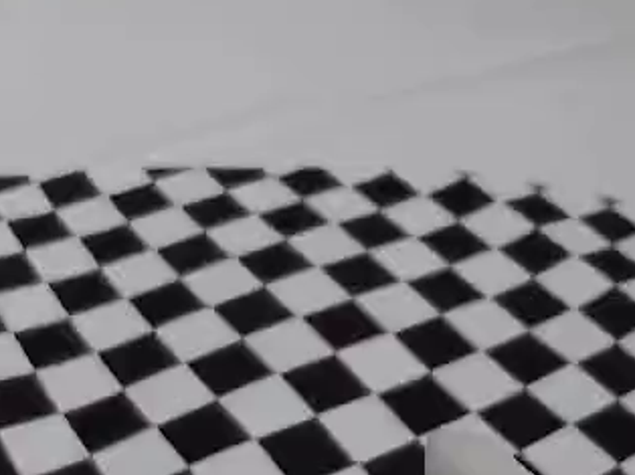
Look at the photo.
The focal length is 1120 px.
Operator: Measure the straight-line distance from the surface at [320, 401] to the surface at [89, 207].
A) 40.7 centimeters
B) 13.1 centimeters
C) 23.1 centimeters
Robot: B
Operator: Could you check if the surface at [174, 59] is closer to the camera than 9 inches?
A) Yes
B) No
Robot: B
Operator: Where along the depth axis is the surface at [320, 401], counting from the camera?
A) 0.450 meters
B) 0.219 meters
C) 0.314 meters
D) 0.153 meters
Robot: C
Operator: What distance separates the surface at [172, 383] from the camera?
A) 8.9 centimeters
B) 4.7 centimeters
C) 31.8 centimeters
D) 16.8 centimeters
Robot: C
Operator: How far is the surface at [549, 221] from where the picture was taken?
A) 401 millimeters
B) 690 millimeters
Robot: A
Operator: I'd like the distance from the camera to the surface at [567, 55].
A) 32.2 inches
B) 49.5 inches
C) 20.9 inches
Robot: C
